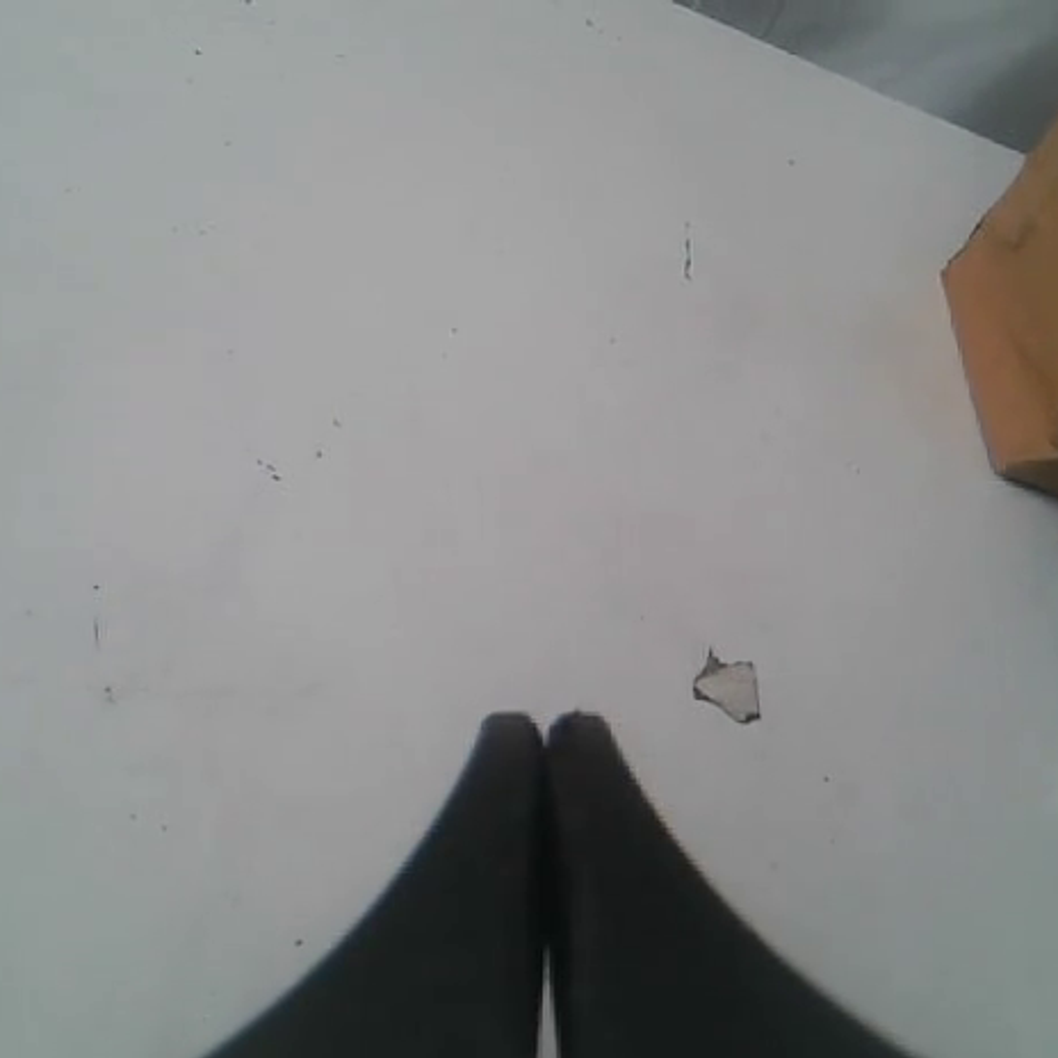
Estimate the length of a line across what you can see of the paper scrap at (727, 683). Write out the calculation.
Actual span ≈ 1.7 cm
Edge pixels: (701, 669), (757, 699)
Span in the image = √((757 - 701)² + (699 - 669)²) = 64 px
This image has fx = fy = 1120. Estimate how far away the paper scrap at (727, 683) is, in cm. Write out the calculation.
Distance = focal length · actual span / span in the image = 1120 · 1.7 / 64 = 29.8 cm
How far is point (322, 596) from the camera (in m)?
0.281
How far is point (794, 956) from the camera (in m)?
0.260
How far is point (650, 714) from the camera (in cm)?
29.4
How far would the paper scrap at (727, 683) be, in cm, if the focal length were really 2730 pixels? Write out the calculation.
Distance = focal length · actual span / span in the image = 2730 · 1.7 / 64 = 72.5 cm
